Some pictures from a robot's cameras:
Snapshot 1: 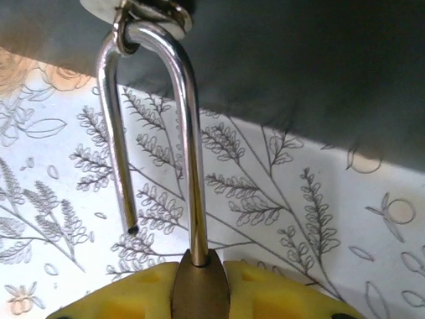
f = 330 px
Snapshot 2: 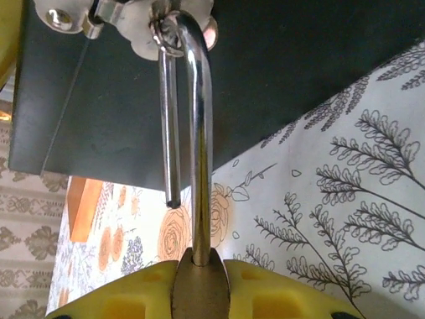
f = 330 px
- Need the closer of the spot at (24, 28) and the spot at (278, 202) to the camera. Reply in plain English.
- The spot at (24, 28) is closer.
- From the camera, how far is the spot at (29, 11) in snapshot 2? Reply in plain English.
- 6.8 cm or so.
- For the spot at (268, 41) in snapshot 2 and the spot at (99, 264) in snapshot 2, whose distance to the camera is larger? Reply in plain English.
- The spot at (99, 264) in snapshot 2 is the farther one.
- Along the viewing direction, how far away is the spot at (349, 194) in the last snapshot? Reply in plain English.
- Approximately 9.0 cm.
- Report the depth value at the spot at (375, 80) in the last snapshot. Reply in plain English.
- 9.0 cm or so.
